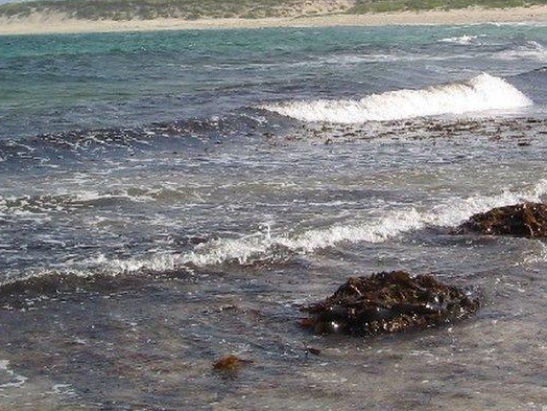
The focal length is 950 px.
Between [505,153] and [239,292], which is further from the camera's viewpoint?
[505,153]

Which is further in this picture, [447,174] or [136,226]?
[447,174]

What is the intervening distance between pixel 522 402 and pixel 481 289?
96.6 inches

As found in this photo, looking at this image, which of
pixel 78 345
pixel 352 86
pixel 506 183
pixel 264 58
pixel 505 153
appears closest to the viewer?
pixel 78 345

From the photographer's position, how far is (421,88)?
81.3ft

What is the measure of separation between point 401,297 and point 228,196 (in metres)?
5.21

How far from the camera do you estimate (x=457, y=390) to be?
609 centimetres

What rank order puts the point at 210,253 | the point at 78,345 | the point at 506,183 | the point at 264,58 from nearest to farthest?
the point at 78,345 → the point at 210,253 → the point at 506,183 → the point at 264,58

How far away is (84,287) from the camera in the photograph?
8.74 m

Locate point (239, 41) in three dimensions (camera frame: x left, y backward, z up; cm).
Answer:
(194, -5506, 946)

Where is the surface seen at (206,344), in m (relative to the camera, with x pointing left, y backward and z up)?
(0.51, -7.19, -1.06)

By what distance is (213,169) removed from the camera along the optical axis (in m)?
14.7

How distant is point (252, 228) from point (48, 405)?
4816 mm

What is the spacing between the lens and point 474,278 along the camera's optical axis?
864 centimetres

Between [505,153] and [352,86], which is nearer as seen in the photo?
[505,153]

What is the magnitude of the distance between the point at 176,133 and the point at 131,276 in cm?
937

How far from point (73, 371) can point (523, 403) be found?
3121mm

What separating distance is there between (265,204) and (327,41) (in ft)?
136

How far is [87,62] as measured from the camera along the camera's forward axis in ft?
127

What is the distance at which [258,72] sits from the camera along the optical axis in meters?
32.4

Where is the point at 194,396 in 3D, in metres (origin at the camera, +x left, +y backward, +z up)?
(0.52, -6.20, -1.25)

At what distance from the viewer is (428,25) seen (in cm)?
7038

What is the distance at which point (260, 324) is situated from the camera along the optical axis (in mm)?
7619
